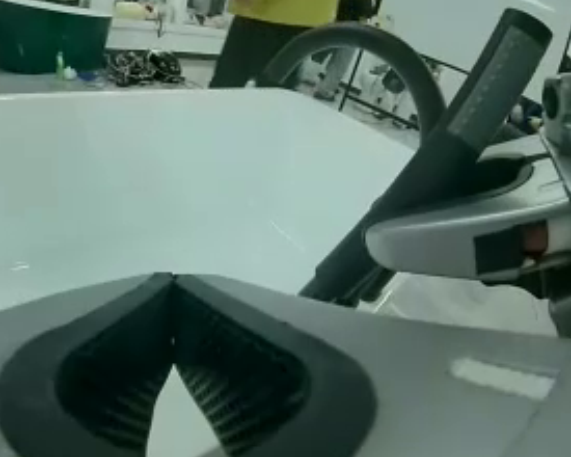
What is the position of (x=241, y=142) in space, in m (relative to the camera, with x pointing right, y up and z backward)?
(-0.139, 0.288, -1.050)

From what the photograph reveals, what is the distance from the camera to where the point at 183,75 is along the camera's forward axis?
2717mm

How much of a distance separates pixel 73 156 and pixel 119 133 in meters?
0.134

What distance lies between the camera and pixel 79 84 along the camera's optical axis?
179.3cm

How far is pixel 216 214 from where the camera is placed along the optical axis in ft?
3.578

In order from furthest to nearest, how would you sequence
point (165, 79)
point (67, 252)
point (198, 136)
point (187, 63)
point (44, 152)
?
point (187, 63), point (165, 79), point (198, 136), point (67, 252), point (44, 152)

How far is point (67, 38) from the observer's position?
5.432 feet

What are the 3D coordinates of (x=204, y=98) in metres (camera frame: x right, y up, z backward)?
(-0.225, 0.378, -0.855)

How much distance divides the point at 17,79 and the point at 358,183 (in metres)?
2.319

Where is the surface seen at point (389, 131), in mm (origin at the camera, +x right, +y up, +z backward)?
(1040, 878, -3094)

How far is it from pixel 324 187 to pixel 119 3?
303.2 cm

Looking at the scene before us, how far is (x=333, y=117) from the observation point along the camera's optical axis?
1103mm

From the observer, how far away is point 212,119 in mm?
912

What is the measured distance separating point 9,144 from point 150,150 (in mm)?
380

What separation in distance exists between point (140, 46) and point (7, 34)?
5.319 ft

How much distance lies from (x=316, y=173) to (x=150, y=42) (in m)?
2.907

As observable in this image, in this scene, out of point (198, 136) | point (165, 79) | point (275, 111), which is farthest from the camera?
point (165, 79)

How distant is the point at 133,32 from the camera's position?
258.2 centimetres

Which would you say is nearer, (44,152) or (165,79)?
(44,152)

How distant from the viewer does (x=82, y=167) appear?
0.658 meters

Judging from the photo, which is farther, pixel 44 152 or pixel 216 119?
pixel 216 119

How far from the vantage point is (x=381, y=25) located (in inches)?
71.79

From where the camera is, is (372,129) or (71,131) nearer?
(71,131)
